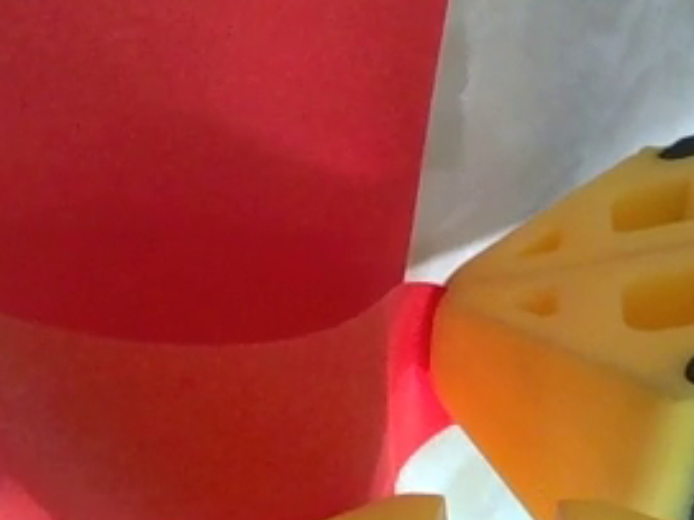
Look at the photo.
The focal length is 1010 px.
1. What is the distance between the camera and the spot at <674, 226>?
Around 10.9 centimeters.
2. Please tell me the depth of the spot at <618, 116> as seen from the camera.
Around 16.6 centimeters.
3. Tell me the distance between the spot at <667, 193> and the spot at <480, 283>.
Around 2.6 centimeters.
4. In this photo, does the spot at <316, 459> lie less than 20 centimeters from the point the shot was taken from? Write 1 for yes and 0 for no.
1
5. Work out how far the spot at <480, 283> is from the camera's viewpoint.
Around 11.5 centimeters.
